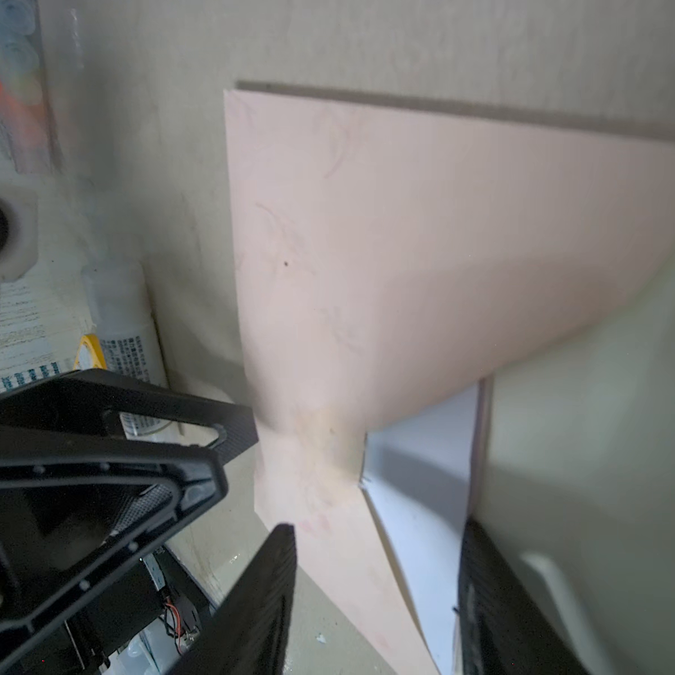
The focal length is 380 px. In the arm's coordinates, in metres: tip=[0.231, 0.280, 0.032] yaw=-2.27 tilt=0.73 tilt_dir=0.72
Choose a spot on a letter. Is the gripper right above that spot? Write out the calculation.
Letter: pixel (421, 462)
Spot straight below the gripper: (407, 514)
Error right in the image ≈ 0.003 m
Error up in the image ≈ 0.018 m
Image right, in the arm's axes = (cos(yaw), sin(yaw)) = (cos(-2.27), sin(-2.27)) = (-0.644, -0.765)
Image up, in the arm's axes = (-sin(yaw), cos(yaw)) = (0.765, -0.644)
Move = error right × image right + error up × image up = 0.003 × (-0.644, -0.765) + 0.018 × (0.765, -0.644) = (0.012, -0.014) m
Goal = tip + move = (0.231, 0.280) + (0.012, -0.014) = (0.243, 0.266) m
Length of the move = √(0.012² + (-0.014)²) = 0.018 m
Lined up (within 0.02 m)? 0.018 < 0.02, so yes
